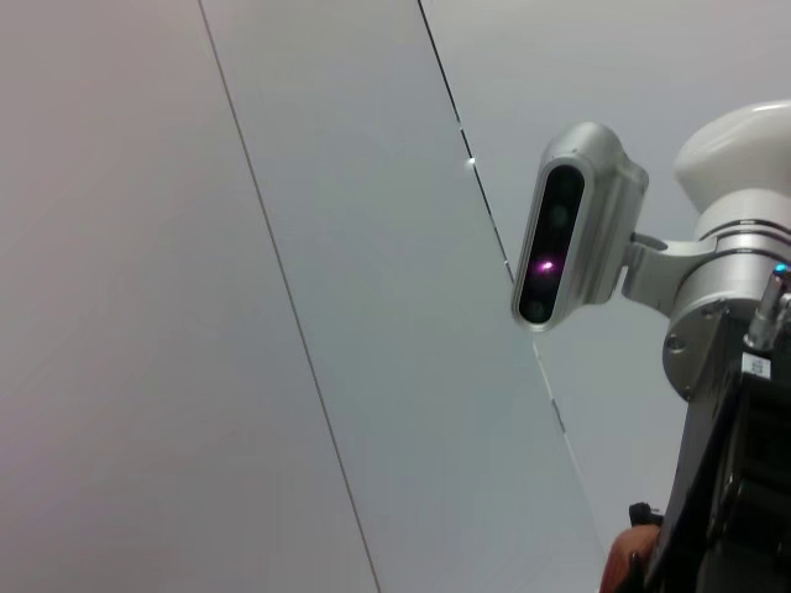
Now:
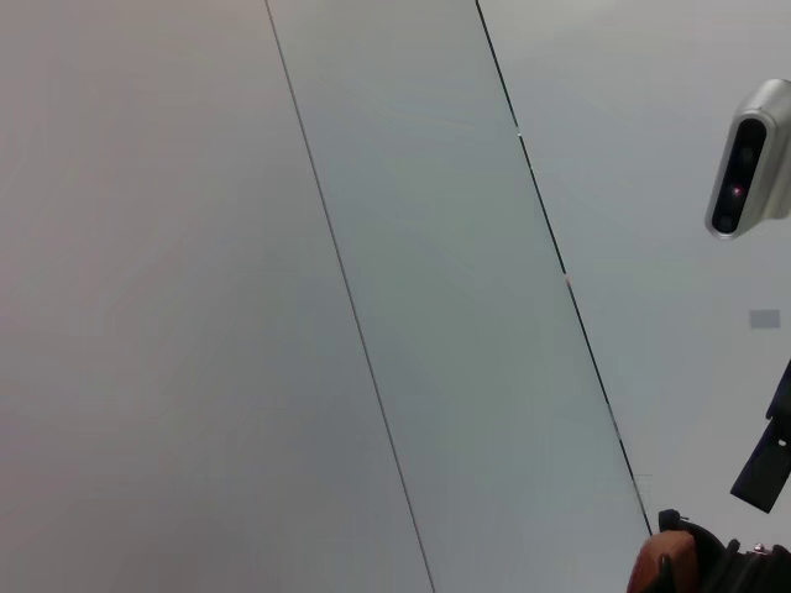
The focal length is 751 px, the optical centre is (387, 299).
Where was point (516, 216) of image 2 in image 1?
[459, 212]
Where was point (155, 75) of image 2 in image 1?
[75, 64]
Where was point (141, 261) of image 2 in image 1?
[61, 262]
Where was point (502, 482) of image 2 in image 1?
[449, 483]
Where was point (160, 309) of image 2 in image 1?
[83, 314]
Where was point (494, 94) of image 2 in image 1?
[436, 88]
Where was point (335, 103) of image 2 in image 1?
[271, 95]
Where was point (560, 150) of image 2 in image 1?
[502, 144]
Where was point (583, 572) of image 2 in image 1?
[531, 570]
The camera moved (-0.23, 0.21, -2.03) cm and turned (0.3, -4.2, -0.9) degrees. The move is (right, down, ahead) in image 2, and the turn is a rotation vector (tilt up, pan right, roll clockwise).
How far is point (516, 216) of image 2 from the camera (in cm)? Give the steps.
Same point in image 1: (459, 212)
Lens distortion: small
Without the rotation = (459, 212) rotated by (-0.3, 4.2, 0.9) degrees = (516, 217)
Parallax in y = 217 − 216 = 1 px, too small to triangulate
Depth by eye ≈ 82.2 cm
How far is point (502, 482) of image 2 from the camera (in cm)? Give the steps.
Same point in image 1: (449, 483)
Lens distortion: small
Without the rotation = (449, 483) rotated by (-0.3, 4.2, 0.9) degrees = (502, 490)
Parallax in y = 490 − 482 = 8 px, too small to triangulate
Depth by eye ≈ 70.6 cm
